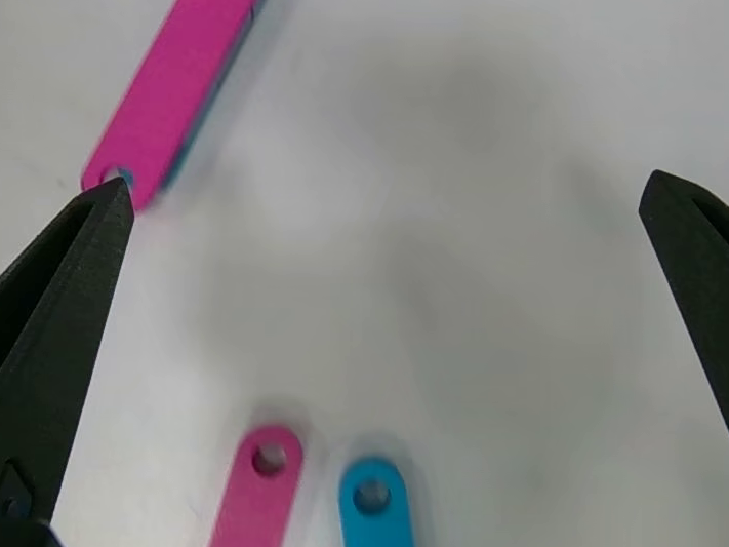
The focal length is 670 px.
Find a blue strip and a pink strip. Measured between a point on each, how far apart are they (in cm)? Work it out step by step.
Blue strip: pixel (373, 516), depth ≈ 17.1 cm
Pink strip: pixel (150, 126), depth ≈ 18.0 cm
Offset across the image ≈ 11.8 cm
Depth offset = 18.0 - 17.1 = 0.9 cm
Total distance = sqrt(offset across the image^2 + depth offset^2) = sqrt(11.8^2 + 0.9^2) = 11.8 cm
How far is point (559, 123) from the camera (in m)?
0.196
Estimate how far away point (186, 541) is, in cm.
17.5
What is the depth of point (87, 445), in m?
0.178
